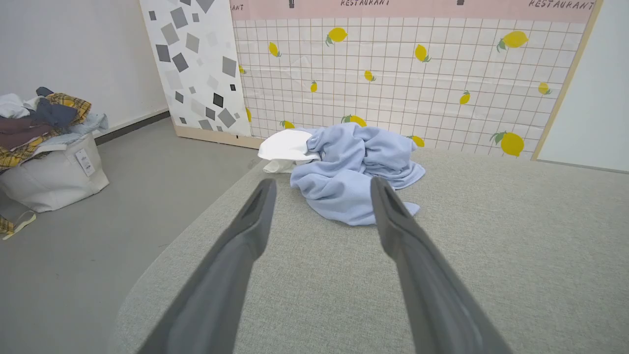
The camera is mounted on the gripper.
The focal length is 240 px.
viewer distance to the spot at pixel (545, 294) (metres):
0.218
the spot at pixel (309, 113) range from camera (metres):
1.101
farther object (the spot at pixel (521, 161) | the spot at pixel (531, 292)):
spot at pixel (521, 161)
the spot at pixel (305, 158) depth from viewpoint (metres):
0.369
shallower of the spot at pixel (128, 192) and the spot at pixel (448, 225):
spot at pixel (448, 225)
